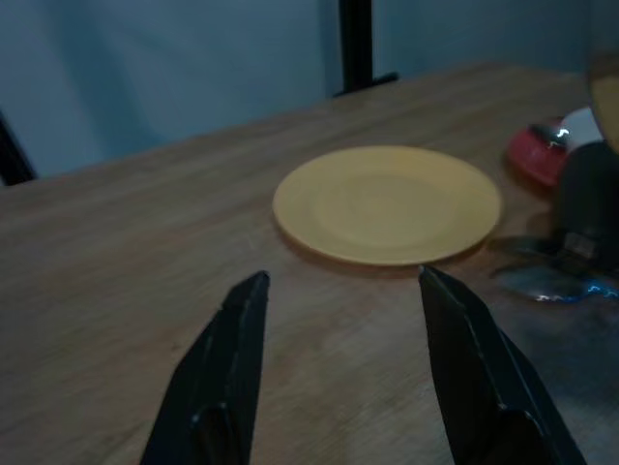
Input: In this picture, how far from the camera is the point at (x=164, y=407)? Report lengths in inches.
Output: ~2.6 in.
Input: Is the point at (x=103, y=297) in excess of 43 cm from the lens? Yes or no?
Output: No.
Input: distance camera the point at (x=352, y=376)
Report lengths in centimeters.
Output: ~23.8 cm.
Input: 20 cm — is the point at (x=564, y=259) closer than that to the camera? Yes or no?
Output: No.
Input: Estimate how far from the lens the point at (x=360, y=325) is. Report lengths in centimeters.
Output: ~27.0 cm.
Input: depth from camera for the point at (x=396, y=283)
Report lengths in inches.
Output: ~11.8 in.
